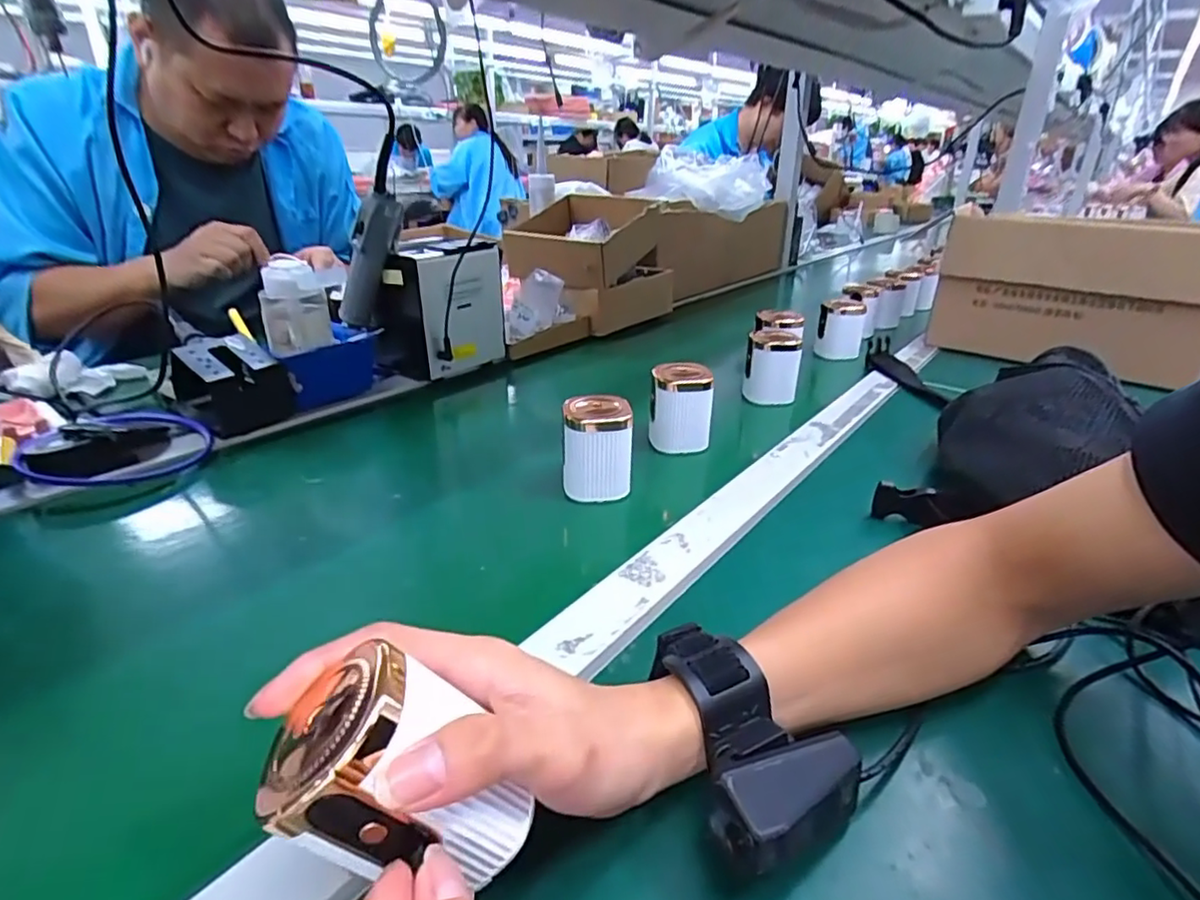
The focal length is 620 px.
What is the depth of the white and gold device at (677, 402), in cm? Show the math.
Endpoints: (680, 362), (680, 454)
Actual size ≈ 8.6 cm
Apparent size = 454 - 362 = 92 px
Distance from the camera = focal length · actual size / apparent size = 620 · 8.6 / 92 = 58.0 cm
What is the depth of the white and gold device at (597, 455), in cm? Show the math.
Endpoints: (598, 394), (598, 503)
Actual size ≈ 8.8 cm
Apparent size = 503 - 394 = 109 px
Distance from the camera = focal length · actual size / apparent size = 620 · 8.8 / 109 = 50.1 cm
